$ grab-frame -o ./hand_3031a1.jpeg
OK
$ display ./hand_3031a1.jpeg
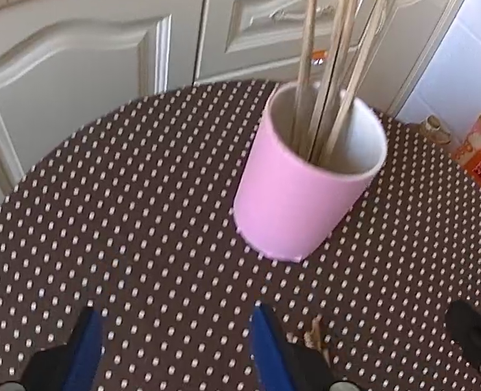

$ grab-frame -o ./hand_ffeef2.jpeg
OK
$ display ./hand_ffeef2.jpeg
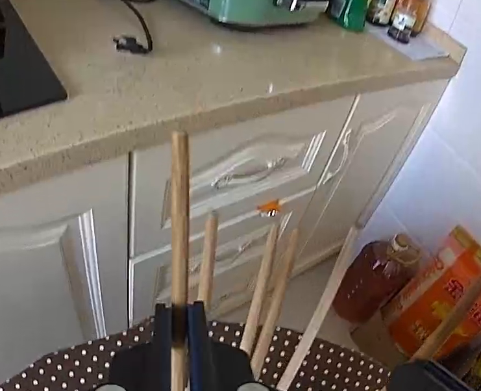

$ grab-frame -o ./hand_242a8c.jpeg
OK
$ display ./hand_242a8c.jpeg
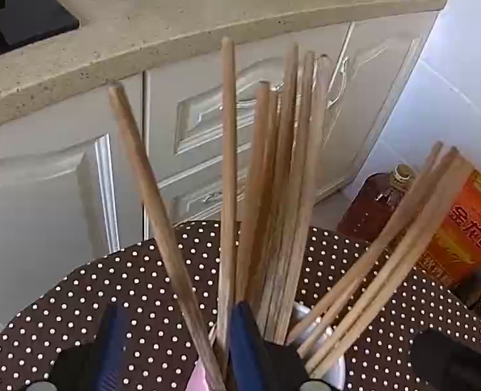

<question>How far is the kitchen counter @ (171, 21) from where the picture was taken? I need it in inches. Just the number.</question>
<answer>17.0</answer>
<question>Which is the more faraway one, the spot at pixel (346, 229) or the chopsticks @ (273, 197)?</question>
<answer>spot at pixel (346, 229)</answer>
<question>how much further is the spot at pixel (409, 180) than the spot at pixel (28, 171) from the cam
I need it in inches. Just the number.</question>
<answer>25.0</answer>
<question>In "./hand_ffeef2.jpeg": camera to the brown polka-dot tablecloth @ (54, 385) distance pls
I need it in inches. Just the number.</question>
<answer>11.0</answer>
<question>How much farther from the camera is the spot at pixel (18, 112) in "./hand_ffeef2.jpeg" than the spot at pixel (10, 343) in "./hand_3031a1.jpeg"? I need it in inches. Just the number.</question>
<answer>5.7</answer>
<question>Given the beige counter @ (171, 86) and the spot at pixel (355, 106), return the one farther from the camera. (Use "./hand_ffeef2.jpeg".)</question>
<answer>spot at pixel (355, 106)</answer>
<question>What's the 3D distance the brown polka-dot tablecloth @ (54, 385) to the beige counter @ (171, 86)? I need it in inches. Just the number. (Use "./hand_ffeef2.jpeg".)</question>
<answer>13.6</answer>
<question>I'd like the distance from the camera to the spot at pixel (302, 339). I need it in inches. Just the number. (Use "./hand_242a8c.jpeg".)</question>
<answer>8.6</answer>
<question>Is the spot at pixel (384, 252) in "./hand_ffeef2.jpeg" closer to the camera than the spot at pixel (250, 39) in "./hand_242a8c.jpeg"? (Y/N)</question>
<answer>N.</answer>
